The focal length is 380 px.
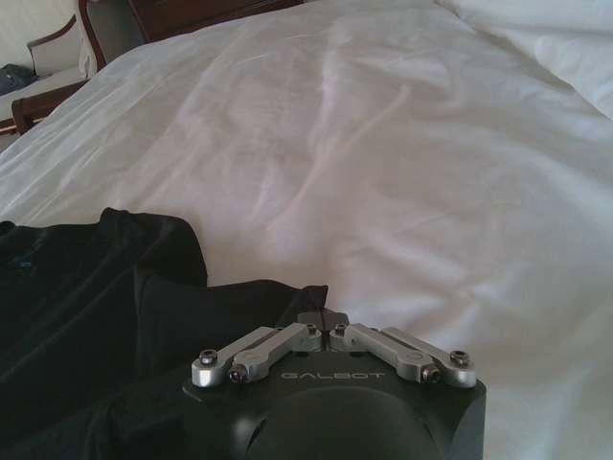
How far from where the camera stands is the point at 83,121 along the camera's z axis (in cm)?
78.5

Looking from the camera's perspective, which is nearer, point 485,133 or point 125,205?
point 485,133

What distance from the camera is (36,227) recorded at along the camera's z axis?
46.3 centimetres

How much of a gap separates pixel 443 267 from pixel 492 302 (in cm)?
4.1

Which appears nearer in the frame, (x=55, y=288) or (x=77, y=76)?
(x=55, y=288)

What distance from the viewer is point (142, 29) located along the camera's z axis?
102.83 inches

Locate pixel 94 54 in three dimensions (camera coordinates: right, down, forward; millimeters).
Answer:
(-1378, -1190, 2461)

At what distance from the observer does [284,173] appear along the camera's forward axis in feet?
1.342

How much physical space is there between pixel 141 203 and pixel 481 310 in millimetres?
379

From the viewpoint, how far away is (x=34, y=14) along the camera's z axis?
298.5 cm

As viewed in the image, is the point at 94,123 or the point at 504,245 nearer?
the point at 504,245

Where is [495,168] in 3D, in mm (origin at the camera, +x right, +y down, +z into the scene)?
(170, -57, 326)

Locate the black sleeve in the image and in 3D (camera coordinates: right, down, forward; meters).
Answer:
(239, 303), at (-0.046, 0.052, 0.278)

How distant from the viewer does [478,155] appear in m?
0.342

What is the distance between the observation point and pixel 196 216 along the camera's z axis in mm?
397

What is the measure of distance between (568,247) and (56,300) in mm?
431

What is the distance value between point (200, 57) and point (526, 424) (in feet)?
3.218

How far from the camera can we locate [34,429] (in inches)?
10.19
